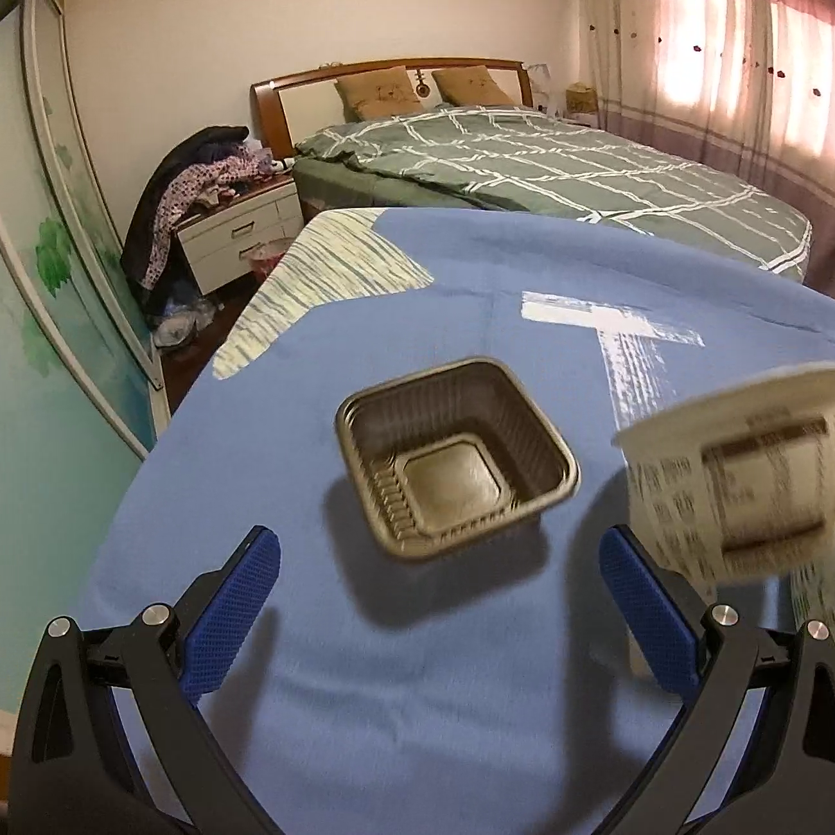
How wide is the brown square plastic tray where the fingers would close on it? No need to be exact.
7 cm
Could you estimate how far the blue cloth is from the camera? No need to be exact.
10 cm
Report the depth value at the brown square plastic tray. No need to be exact.
16 cm
